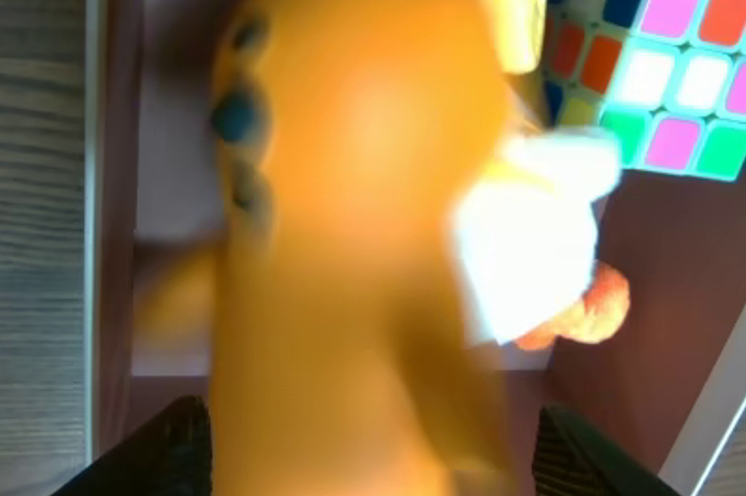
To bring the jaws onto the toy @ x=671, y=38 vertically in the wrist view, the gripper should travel 4.1 cm up.
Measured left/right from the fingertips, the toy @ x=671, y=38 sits 8.1 cm to the right.
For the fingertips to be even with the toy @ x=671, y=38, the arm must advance 9.9 cm.
